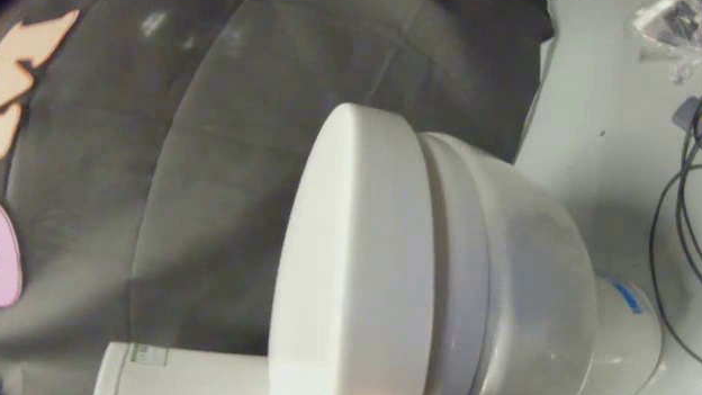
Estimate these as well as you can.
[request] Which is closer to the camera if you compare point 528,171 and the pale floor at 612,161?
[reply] the pale floor at 612,161
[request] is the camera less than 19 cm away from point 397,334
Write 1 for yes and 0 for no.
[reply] 1
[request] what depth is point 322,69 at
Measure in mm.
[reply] roughly 675 mm
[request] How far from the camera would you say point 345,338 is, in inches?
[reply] roughly 4.6 in
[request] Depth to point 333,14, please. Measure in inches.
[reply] roughly 26.0 in
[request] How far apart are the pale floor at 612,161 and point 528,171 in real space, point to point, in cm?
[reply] roughly 21.0 cm
